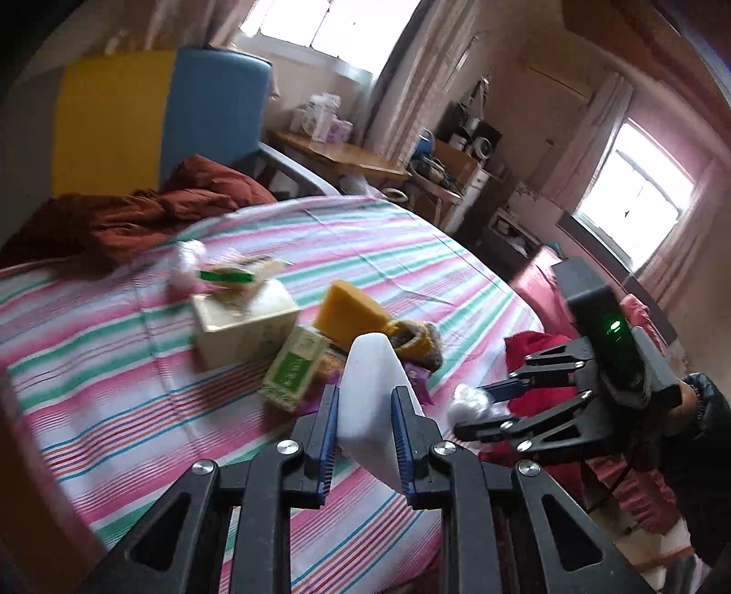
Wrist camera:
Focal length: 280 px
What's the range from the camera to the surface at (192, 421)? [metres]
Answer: 0.188 m.
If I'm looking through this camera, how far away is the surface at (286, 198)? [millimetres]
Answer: 1450 mm.
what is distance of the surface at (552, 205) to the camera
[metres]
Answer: 2.103 m.
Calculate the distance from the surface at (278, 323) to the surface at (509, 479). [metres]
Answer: 0.233 m.
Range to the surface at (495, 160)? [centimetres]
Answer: 224.0 cm.
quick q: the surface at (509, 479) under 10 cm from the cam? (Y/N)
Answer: Y.
